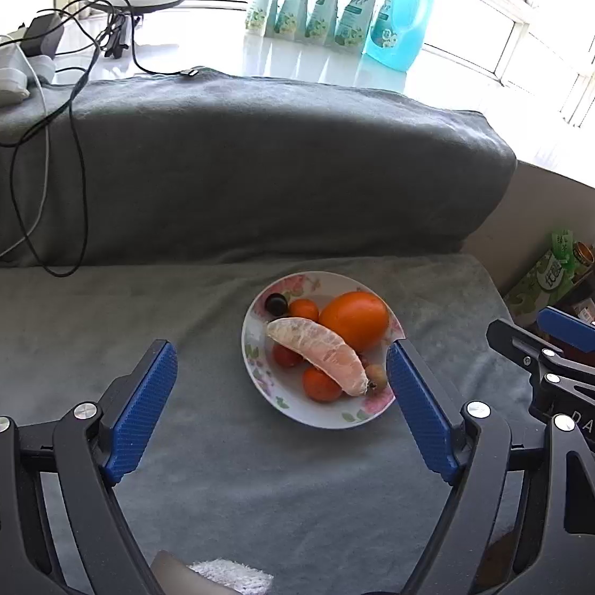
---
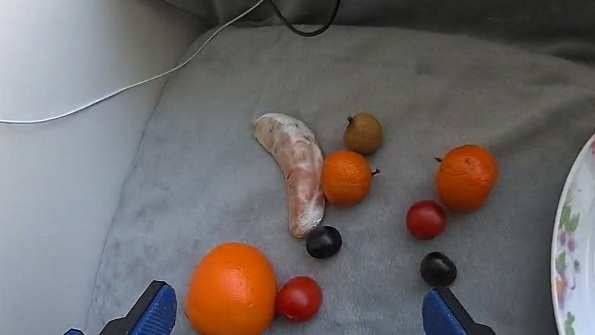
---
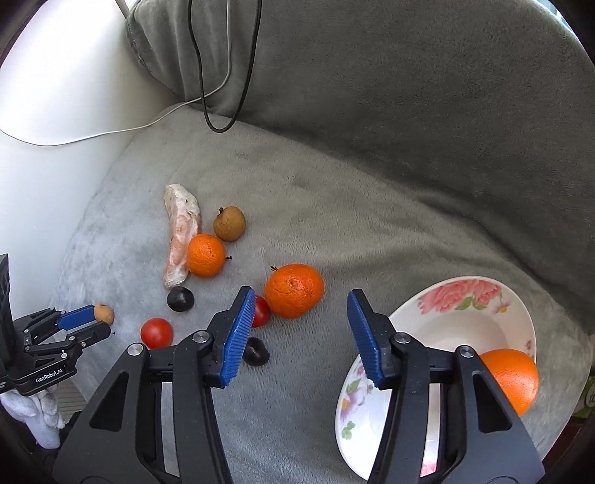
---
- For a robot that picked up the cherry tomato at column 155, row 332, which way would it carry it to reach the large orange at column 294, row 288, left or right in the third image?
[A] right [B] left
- [A]
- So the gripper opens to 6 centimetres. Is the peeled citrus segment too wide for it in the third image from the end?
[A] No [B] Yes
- [A]
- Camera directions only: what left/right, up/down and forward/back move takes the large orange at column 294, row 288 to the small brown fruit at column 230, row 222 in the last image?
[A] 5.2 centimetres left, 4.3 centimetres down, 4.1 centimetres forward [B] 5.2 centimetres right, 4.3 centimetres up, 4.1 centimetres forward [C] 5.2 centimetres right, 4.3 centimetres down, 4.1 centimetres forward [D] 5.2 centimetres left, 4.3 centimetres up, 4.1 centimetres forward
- [D]
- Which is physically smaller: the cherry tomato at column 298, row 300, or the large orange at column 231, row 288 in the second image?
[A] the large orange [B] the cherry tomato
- [B]
